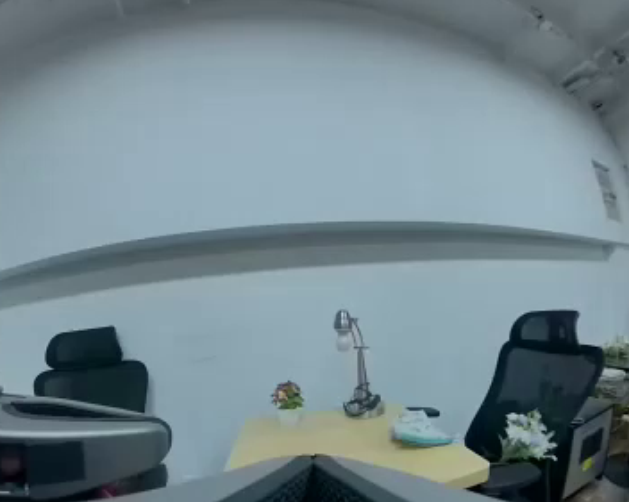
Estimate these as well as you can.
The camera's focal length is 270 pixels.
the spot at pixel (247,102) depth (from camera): 4.0 feet
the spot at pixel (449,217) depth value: 4.3 feet
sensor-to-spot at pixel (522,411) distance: 2.5 feet
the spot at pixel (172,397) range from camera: 3.2 feet
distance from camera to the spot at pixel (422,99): 4.9 feet
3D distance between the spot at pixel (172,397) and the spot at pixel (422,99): 6.6 feet
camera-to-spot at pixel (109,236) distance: 3.2 feet
